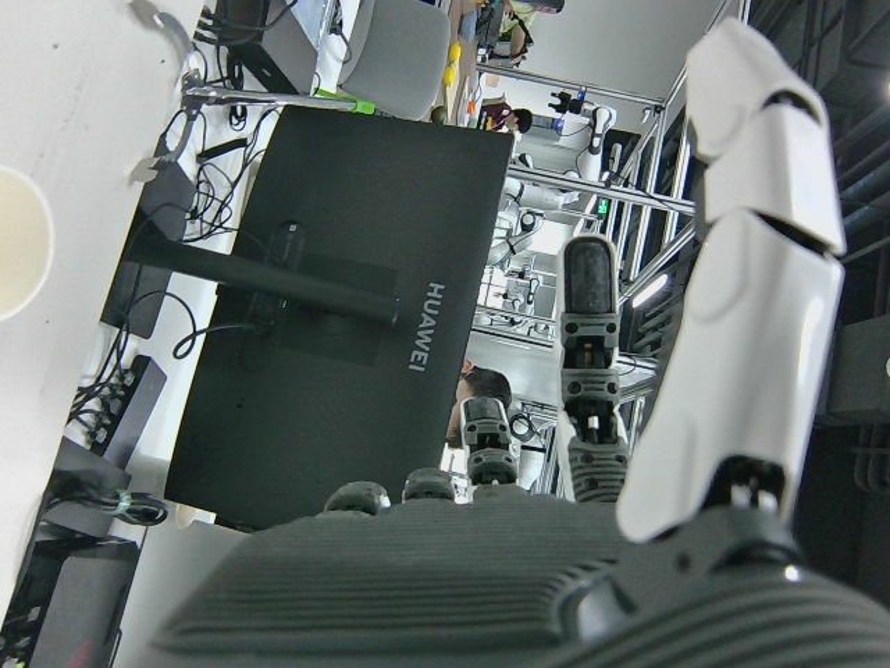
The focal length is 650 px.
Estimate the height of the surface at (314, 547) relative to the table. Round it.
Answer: about 0.35 meters
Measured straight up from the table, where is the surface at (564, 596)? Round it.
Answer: about 0.39 meters
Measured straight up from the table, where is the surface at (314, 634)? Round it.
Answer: about 0.36 meters
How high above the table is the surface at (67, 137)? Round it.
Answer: about 0.00 meters
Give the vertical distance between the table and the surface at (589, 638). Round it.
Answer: about 0.39 meters
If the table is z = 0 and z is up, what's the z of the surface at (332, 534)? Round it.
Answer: about 0.35 meters
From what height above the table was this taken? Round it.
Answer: about 0.37 meters
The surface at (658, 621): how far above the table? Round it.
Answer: about 0.40 meters
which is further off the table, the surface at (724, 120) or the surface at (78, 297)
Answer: the surface at (724, 120)
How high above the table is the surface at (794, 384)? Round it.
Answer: about 0.41 meters
